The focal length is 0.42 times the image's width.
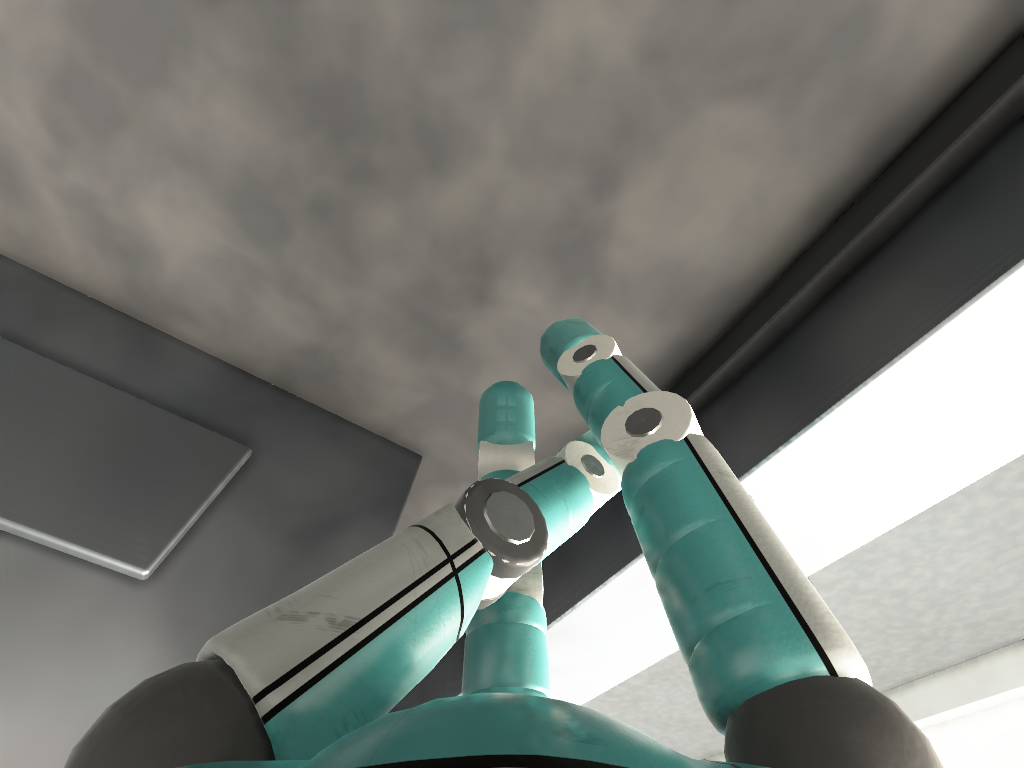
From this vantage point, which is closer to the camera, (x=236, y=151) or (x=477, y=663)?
(x=477, y=663)

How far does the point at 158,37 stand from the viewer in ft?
0.57

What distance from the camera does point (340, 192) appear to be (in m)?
0.20

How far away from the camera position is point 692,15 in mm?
158

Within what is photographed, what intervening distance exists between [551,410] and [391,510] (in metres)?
0.10

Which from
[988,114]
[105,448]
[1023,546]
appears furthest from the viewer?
[1023,546]

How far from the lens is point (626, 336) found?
22.7 cm

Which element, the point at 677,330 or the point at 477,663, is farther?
the point at 677,330

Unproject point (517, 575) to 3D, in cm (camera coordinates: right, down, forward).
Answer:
(0.1, 3.3, 7.8)

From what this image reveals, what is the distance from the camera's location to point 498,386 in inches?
5.73

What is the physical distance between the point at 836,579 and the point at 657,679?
38.44 inches

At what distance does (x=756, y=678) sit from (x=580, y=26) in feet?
0.64

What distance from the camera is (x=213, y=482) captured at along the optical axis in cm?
20.0

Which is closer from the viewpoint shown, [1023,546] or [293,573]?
[293,573]

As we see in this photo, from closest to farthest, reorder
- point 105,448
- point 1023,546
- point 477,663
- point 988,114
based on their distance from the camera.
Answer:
point 477,663 → point 988,114 → point 105,448 → point 1023,546

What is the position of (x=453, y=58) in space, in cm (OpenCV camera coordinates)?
(-2.2, -12.3, 17.1)

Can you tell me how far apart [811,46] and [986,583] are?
2.23m

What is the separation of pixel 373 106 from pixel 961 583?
2.28 metres

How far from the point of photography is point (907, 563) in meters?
1.54

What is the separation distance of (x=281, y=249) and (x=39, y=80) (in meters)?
0.11

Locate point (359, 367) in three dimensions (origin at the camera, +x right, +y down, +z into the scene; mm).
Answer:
(-85, -9, 252)

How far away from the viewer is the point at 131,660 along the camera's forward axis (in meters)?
0.15

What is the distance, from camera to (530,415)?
14.3 centimetres
